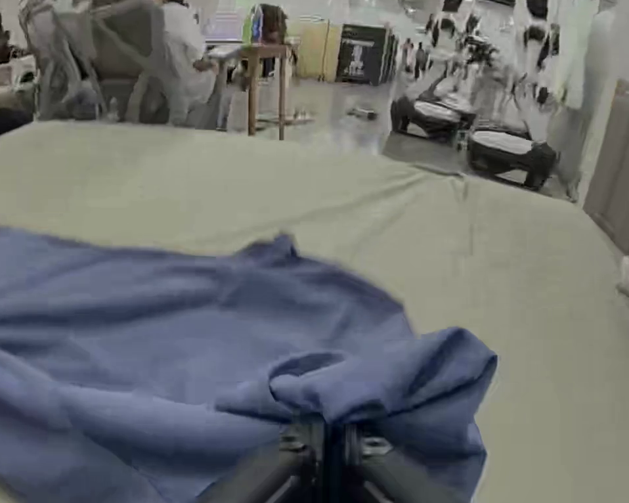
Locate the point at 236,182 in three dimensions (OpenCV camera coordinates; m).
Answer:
(-0.158, -0.138, 0.732)

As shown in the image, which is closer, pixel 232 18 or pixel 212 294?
pixel 212 294

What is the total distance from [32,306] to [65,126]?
1.101 metres

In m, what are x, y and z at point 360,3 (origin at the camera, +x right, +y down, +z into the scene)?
(0.841, -4.950, 6.379)

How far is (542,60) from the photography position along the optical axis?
84.82 inches

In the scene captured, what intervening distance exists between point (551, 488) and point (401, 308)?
0.821 ft

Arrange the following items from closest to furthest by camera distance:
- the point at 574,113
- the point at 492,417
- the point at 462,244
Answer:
the point at 492,417 < the point at 462,244 < the point at 574,113

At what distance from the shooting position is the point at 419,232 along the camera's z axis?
610 millimetres

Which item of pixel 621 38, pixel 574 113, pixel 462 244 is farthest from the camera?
pixel 574 113

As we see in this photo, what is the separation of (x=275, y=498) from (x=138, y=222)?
1.858ft

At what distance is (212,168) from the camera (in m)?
0.794

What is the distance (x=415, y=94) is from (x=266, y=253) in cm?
353.1

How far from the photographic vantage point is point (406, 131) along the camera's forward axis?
3.493 metres

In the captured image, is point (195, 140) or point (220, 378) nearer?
point (220, 378)

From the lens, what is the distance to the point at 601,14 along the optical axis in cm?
221.8

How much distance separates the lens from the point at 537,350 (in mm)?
379

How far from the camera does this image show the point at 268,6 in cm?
182.8

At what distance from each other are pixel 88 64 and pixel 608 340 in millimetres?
1683

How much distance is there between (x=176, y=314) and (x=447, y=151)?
3.346 metres

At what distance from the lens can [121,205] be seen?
1.986 feet

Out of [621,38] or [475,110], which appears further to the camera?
[475,110]

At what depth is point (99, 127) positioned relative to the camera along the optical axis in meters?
1.104

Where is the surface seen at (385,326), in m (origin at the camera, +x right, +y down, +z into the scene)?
(0.075, 0.080, 0.389)
